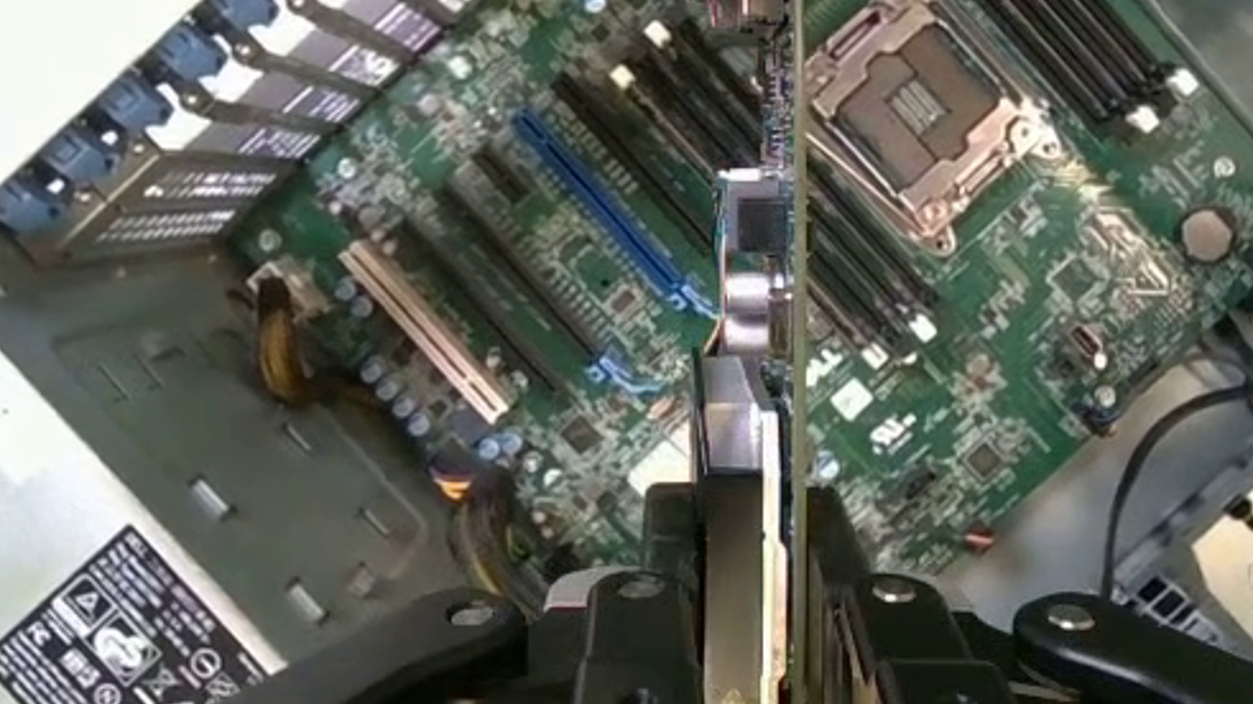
(1) What's the as-the-crow-flies distance from the motherboard at pixel column 1032, row 241 to the processor socket at pixel column 922, row 121? A rough figure will do.
Solution: About 6 cm.
(2) would the processor socket be more than 20 cm across
Reply YES or NO.
Solution: NO.
(3) Depth of the motherboard from the viewer? A rough figure will do.
Solution: About 39 cm.
